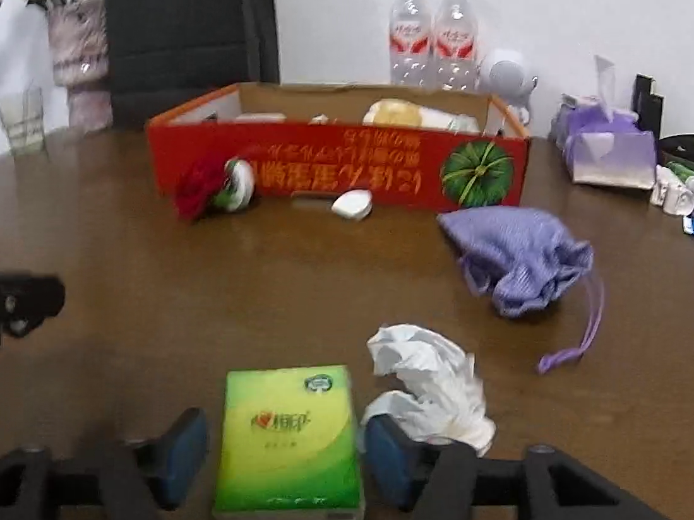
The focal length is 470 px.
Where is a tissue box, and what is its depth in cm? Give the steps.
Pixel: (288, 452)
Edge pixels: (221, 451), (355, 448)
Apparent size = sqrt((355 - 221)^2 + (451 - 448)^2) = 134 px
Actual size ≈ 3.9 cm
Distance from the camera = focal length * actual size / apparent size = 470 * 3.9 / 134 = 13.7 cm
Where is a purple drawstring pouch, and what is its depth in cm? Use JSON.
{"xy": [520, 255], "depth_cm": 23.2}
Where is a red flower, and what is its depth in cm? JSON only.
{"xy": [208, 176], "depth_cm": 35.5}
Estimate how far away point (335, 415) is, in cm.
14.0
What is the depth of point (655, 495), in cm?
14.0
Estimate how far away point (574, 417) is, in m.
0.18
